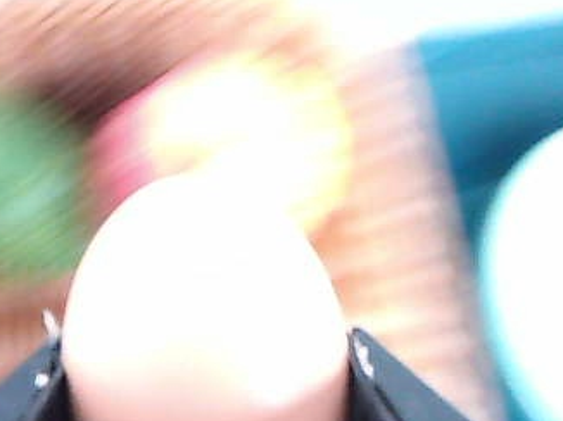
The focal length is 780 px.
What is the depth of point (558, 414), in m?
0.264
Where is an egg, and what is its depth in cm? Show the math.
Location: (206, 332)
Opposite edges: (68, 378), (346, 378)
Size in pixels = 346 - 68 = 278 px
Real size ≈ 3.9 cm
Distance = focal length * real size / size in pixels = 780 * 3.9 / 278 = 10.9 cm
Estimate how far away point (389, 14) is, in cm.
36.0
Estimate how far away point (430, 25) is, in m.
0.361
